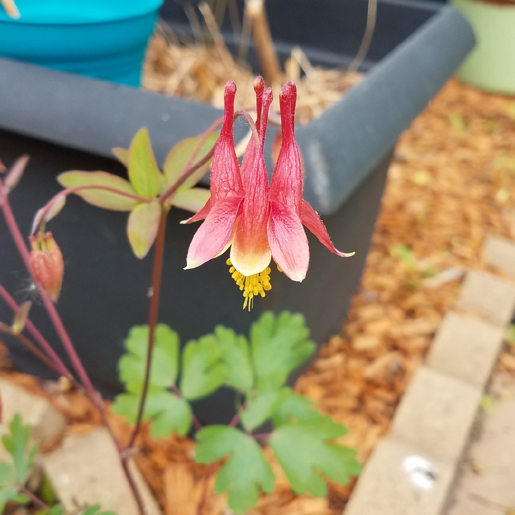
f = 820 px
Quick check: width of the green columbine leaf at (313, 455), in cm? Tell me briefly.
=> Roughly 2.2 cm.
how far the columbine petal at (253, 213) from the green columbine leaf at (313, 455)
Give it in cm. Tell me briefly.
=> The distance is about 8.1 cm.
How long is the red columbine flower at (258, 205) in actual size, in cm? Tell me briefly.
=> Roughly 3.9 cm.
